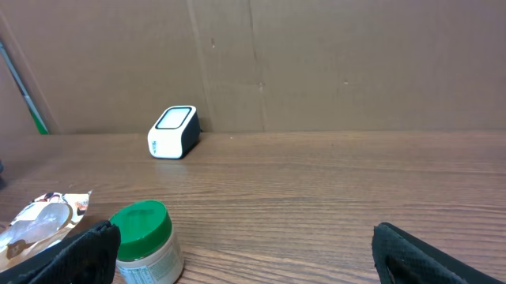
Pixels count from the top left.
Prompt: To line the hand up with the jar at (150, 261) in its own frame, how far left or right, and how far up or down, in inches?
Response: Go 4.1 in left and 5.9 in down.

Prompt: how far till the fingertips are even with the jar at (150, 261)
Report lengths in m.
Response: Still 0.113 m.

